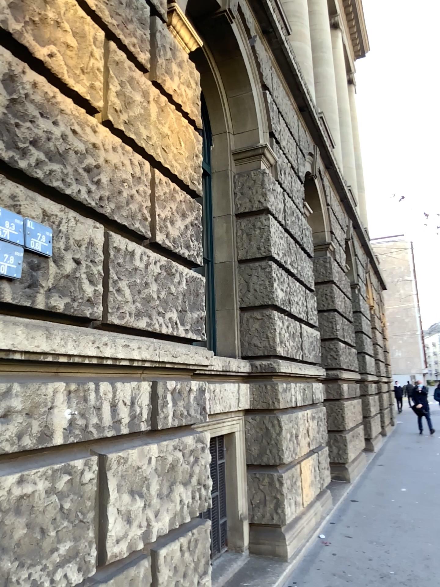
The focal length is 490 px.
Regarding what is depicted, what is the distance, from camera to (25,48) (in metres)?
1.92

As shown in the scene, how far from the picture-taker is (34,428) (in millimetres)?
1733

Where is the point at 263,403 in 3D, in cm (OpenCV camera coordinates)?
(44, 114, 479)

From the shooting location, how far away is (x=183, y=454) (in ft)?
8.99

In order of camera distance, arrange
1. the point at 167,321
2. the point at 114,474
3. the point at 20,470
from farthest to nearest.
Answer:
the point at 167,321 > the point at 114,474 > the point at 20,470

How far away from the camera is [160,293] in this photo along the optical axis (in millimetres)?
2729

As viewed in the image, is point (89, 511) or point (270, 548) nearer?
point (89, 511)

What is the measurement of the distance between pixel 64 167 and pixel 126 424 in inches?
46.4

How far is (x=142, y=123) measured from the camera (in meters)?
2.73

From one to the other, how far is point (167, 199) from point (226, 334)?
2.26 meters

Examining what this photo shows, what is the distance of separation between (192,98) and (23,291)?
226 centimetres

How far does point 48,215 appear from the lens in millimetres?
1914

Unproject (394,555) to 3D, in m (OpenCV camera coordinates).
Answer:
(1.62, 2.47, 4.50)

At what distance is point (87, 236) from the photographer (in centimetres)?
214

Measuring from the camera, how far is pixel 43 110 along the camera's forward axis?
1.97 metres

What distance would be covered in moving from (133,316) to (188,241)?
36.1 inches

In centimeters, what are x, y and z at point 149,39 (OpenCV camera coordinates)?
(-42, -148, 290)

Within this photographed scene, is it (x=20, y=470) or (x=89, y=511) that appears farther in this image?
(x=89, y=511)

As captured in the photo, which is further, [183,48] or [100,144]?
[183,48]

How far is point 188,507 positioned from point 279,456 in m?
2.40

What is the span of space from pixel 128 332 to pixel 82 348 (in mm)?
394

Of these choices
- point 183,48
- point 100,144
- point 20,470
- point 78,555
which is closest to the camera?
point 20,470

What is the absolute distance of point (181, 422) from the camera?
277 cm
